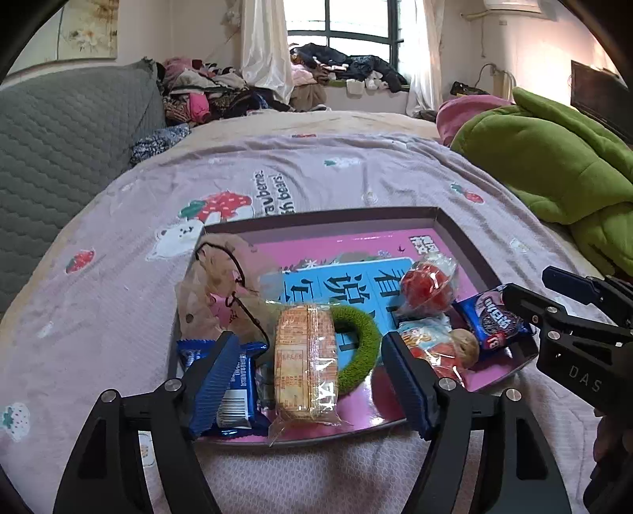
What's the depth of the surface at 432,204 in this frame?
13.9 inches
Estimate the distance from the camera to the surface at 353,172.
16.7 inches
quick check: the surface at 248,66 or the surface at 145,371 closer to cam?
The surface at 145,371
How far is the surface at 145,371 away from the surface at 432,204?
17.2 inches
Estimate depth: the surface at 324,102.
79.6 inches
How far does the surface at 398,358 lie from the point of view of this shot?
3.7 inches
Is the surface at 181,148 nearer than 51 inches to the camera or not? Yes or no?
Yes
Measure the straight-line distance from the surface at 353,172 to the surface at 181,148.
29.3 inches
